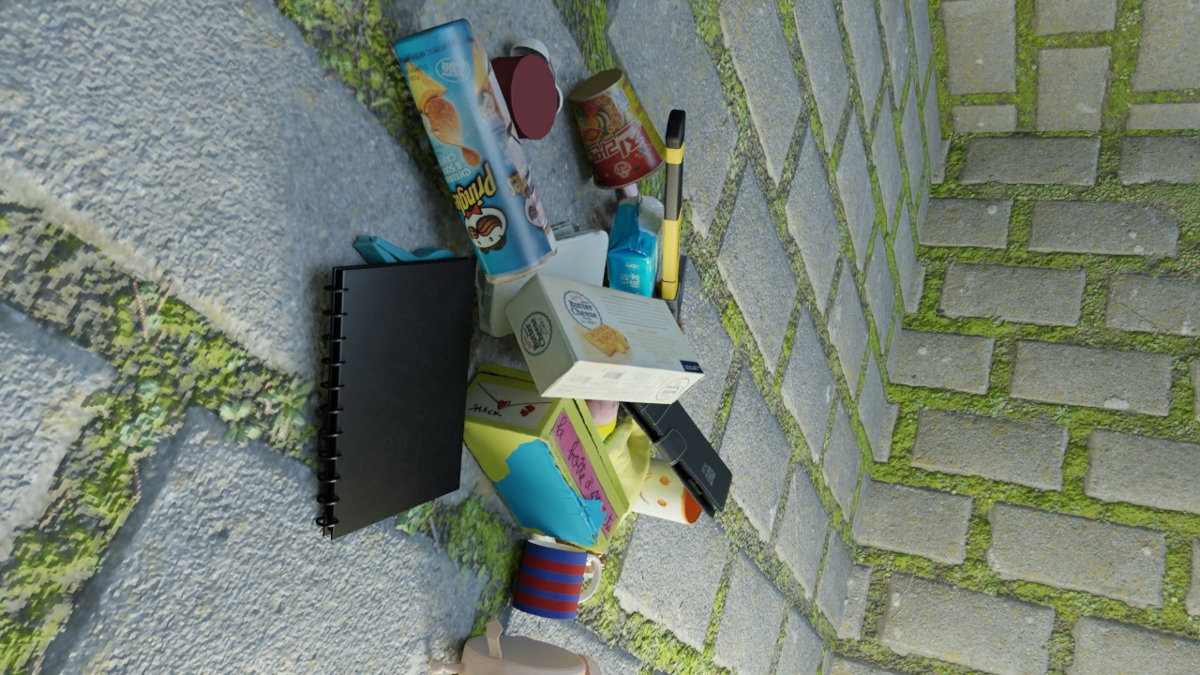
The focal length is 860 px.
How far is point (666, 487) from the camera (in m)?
1.17
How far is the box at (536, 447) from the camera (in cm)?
92.1
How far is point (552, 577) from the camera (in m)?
0.97
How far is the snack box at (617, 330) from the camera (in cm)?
86.6
